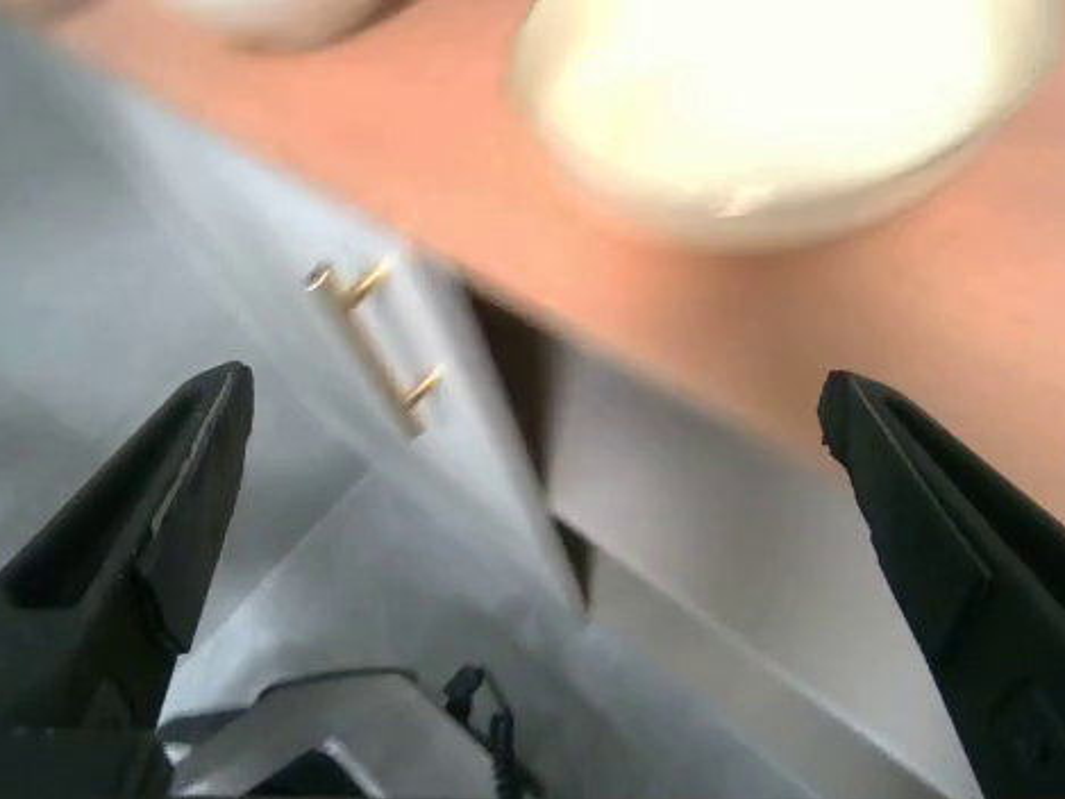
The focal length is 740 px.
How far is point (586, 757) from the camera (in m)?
0.842
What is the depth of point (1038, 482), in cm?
16.0
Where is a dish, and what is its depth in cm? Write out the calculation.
Pixel: (789, 103)
Edges: (534, 124), (998, 124)
Size in pixels = 998 − 534 = 464 px
Actual size ≈ 12.8 cm
Distance = focal length × actual size / size in pixels = 740 × 12.8 / 464 = 20.4 cm
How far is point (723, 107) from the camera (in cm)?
23.1
